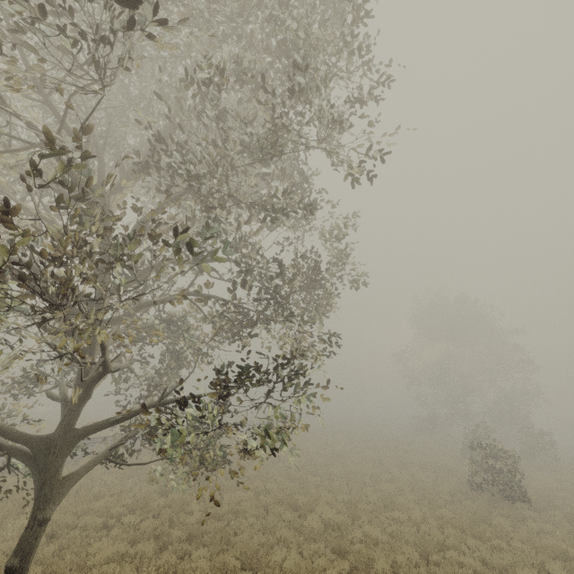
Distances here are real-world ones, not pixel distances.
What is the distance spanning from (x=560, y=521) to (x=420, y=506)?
5.62 m

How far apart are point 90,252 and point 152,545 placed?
9158 millimetres

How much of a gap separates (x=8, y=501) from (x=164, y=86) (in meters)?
16.3

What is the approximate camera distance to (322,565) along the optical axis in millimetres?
8445

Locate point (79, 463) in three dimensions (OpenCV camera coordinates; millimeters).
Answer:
(-11456, 9724, 15836)

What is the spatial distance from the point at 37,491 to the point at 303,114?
9.68 m

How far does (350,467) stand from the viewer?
19.8m

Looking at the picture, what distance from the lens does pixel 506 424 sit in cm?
3425

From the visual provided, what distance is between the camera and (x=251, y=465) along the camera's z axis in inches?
722

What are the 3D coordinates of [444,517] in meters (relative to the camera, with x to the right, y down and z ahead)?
(6.77, 9.90, 12.35)

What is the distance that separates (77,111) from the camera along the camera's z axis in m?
8.59

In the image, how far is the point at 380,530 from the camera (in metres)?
11.1

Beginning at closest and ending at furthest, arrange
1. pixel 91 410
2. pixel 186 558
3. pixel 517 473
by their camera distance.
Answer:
1. pixel 186 558
2. pixel 517 473
3. pixel 91 410

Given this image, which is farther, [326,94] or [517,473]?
[517,473]

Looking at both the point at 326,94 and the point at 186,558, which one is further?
the point at 186,558

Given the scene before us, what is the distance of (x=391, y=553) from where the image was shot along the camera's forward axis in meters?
9.24

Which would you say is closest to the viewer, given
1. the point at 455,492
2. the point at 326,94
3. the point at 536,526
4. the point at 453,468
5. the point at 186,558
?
the point at 326,94

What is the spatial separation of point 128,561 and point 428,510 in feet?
40.1

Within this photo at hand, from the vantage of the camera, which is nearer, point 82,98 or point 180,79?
point 180,79

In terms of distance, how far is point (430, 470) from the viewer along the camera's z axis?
20.6 m

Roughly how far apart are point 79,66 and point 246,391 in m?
7.08

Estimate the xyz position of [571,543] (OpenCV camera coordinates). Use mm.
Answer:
(10550, 9520, 10633)
